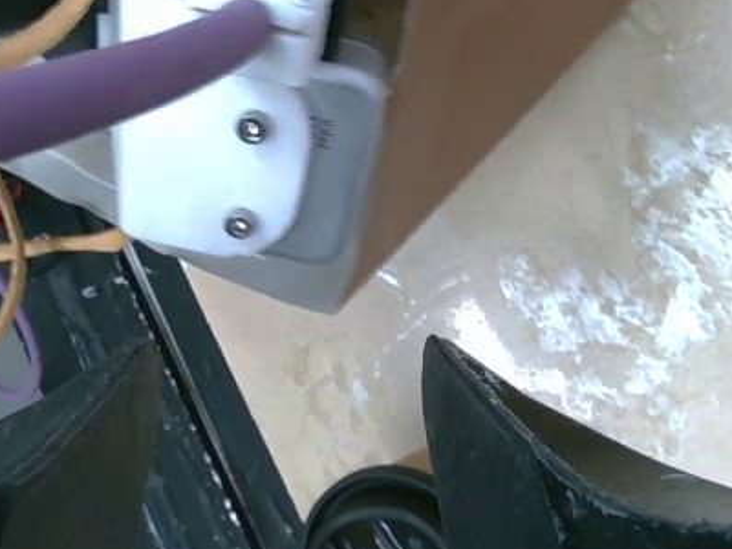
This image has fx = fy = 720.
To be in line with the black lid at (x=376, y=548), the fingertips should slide 1.4 in to the right.
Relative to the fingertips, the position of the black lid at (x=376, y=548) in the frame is lower.
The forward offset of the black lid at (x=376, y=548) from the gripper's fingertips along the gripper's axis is 0.8 in.
